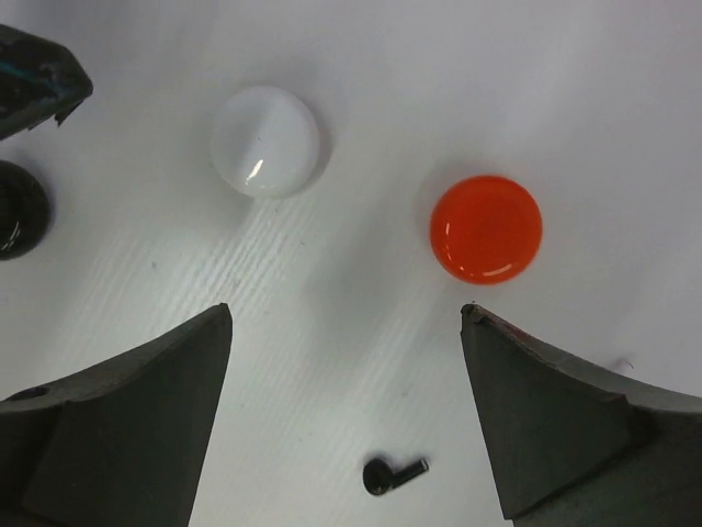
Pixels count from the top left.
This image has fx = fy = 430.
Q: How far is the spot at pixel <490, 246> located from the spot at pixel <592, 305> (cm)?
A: 6.4cm
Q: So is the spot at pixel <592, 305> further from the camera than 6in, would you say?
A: yes
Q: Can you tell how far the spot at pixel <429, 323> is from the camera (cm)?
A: 20.8cm
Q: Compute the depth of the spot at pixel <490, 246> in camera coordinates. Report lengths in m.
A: 0.185m
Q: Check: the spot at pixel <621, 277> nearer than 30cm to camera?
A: yes
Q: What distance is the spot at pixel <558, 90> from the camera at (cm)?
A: 19.5cm
